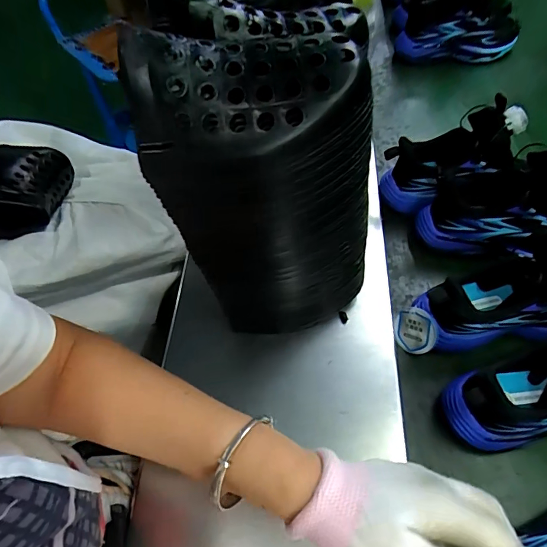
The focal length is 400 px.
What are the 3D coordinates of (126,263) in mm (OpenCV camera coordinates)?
(-184, -13, 509)

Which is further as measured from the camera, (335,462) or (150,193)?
(150,193)

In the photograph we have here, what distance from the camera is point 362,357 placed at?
0.415m

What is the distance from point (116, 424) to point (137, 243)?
0.897 feet

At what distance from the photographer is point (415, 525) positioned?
21.1 centimetres

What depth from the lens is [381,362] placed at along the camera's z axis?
1.360 ft

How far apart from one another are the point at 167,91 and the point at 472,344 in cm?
37.8

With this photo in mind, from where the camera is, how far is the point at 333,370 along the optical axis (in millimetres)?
407

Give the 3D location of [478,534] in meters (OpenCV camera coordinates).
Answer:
(0.112, 0.143, 0.222)

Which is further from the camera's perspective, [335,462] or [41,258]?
[41,258]

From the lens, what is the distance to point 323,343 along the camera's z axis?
42.4 cm

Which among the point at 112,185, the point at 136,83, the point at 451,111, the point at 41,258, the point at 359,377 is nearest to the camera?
the point at 136,83

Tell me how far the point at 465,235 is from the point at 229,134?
0.336 metres

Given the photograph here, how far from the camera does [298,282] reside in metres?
0.360

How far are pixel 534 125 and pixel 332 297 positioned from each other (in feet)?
1.872

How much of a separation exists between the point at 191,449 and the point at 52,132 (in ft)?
2.285

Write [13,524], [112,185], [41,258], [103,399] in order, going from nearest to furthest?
[13,524]
[103,399]
[41,258]
[112,185]

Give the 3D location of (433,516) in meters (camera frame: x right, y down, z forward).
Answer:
(0.086, 0.131, 0.218)

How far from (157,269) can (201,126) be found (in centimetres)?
34.2

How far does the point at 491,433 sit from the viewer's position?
35.5 cm

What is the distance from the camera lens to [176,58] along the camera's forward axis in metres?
0.231

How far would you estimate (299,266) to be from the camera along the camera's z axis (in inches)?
13.39

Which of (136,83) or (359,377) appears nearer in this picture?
(136,83)
